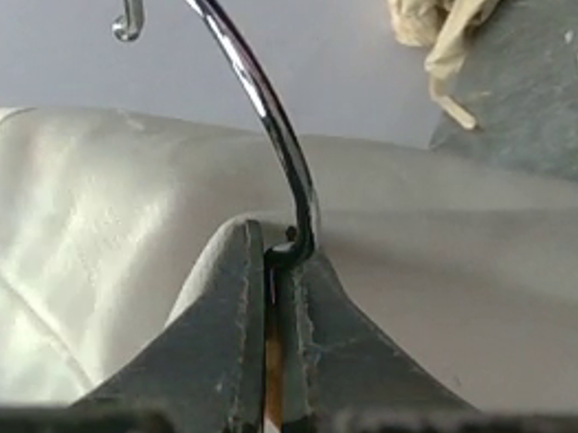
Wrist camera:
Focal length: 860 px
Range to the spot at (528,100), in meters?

I'd say 0.623 meters.

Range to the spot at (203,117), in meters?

I'd say 0.785 meters.

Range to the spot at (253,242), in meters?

I'd say 0.133 meters.

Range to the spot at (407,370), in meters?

I'd say 0.087 meters.

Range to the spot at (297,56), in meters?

I'd say 0.795 meters.

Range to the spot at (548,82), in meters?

I'd say 0.610 meters.

